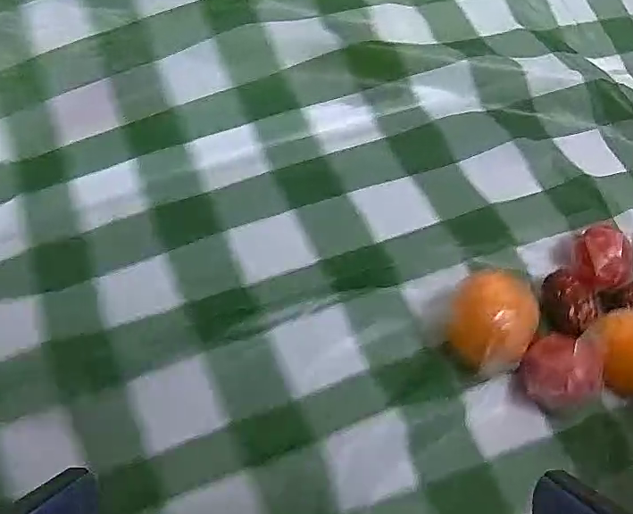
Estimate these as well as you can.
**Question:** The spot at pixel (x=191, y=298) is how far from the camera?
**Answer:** Roughly 11.1 inches.

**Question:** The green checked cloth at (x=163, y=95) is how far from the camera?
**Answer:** Roughly 13.6 inches.

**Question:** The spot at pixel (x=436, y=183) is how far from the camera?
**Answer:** Roughly 12.7 inches.

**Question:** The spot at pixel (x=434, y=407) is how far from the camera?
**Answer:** Roughly 10.1 inches.

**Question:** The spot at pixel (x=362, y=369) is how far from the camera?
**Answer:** Roughly 10.4 inches.

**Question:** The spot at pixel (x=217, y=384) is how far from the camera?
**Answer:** Roughly 10.2 inches.

